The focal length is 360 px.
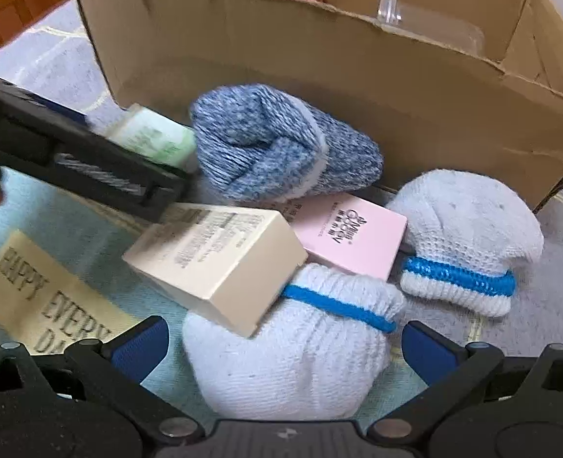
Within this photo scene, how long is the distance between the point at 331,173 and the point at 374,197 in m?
0.065

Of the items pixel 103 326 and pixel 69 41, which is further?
pixel 69 41

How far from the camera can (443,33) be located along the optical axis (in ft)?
0.775

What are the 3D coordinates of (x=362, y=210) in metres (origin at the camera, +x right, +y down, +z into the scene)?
(0.037, -0.009, 0.164)

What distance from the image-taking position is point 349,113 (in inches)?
6.33

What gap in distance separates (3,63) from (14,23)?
16.61 inches

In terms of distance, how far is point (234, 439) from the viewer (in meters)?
0.052

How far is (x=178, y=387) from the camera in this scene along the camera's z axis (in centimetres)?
14.9

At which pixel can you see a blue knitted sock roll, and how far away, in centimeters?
(280, 146), 12.7 centimeters

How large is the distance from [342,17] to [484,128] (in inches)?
2.97

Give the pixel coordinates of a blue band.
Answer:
(338, 306)

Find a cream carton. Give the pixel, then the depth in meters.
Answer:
(216, 262), 0.121 meters

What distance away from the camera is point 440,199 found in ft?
0.510

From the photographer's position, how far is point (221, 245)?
12.7 cm

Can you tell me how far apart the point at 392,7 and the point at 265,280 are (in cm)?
24.0

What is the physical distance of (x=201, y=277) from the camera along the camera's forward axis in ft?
0.386

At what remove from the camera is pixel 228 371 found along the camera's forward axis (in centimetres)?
11.6

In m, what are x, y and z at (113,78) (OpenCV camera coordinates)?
(-0.116, -0.103, 0.216)

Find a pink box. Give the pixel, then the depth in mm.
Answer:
[353, 234], 157 mm

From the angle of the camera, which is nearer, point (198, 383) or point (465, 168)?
point (198, 383)
